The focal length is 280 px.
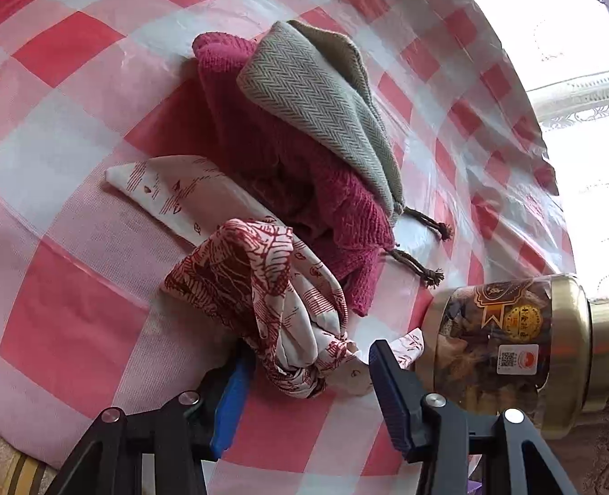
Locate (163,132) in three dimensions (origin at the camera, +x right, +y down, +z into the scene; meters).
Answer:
(-0.067, -0.056, 0.113)

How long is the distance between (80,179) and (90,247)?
0.030 metres

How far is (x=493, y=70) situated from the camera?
308 millimetres

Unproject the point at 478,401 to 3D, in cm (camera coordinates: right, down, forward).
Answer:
(12.9, 11.1, 15.4)

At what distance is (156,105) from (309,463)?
21.1 centimetres

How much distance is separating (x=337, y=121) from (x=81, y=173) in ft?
0.353

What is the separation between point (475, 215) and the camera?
14.13 inches

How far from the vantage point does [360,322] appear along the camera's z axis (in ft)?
0.547

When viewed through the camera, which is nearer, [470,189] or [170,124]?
[170,124]

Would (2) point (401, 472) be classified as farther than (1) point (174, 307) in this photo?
Yes

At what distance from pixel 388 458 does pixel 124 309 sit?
0.208 meters

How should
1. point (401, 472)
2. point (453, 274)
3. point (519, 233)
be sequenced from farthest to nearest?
point (519, 233) → point (453, 274) → point (401, 472)

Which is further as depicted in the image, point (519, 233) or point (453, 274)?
point (519, 233)

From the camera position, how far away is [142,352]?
0.091 metres

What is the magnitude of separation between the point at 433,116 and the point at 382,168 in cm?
26.7

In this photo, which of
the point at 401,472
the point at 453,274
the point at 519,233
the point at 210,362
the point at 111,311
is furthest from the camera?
the point at 519,233

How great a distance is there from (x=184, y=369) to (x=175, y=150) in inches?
3.84

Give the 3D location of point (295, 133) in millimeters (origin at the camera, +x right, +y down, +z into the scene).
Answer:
(-4, -43, 99)

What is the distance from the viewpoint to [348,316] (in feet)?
0.527

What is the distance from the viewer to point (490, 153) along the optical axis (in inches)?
14.56

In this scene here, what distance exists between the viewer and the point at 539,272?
0.323 meters

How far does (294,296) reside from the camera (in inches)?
3.64

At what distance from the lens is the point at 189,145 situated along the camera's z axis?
0.394 feet
